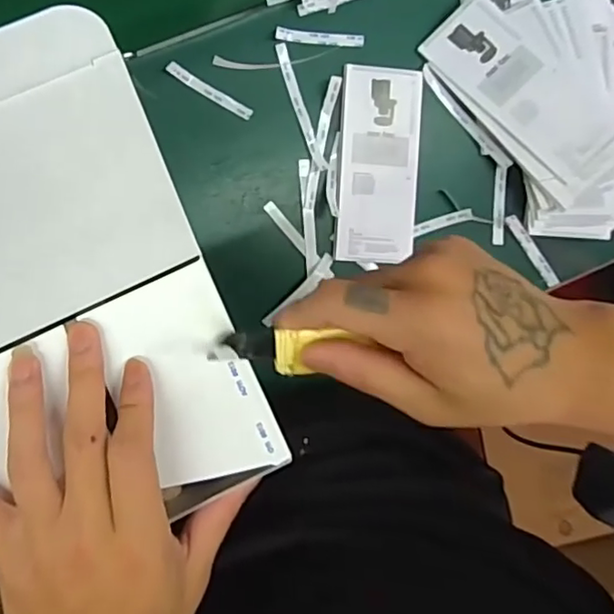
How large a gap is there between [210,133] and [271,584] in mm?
344

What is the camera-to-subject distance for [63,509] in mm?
263

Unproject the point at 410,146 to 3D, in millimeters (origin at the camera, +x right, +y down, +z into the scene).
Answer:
(92, -154, 546)

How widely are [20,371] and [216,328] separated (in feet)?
0.32

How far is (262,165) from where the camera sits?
51.5cm

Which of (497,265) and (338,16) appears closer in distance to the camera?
(497,265)

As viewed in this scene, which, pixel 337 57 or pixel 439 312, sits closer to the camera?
pixel 439 312

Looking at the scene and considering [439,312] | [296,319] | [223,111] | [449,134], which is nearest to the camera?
[439,312]

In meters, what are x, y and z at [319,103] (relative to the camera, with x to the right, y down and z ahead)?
(0.010, -0.191, 0.519)

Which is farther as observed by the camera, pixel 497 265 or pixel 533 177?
pixel 533 177

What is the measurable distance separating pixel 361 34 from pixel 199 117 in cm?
17.1

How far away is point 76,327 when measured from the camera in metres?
0.27

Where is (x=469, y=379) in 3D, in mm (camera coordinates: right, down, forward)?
(63, 25, 272)

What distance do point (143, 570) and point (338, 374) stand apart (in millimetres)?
118

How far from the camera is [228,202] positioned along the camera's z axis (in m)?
0.51

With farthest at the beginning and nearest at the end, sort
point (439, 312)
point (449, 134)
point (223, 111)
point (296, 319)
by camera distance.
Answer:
point (449, 134), point (223, 111), point (296, 319), point (439, 312)

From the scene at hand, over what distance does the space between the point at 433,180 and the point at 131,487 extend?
41.3 centimetres

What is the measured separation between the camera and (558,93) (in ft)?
1.82

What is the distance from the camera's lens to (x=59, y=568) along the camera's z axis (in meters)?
0.26

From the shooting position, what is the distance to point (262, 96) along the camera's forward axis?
1.647ft

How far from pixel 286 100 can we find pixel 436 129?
14.6 cm

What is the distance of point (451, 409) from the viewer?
11.13 inches

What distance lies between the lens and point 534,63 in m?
0.54
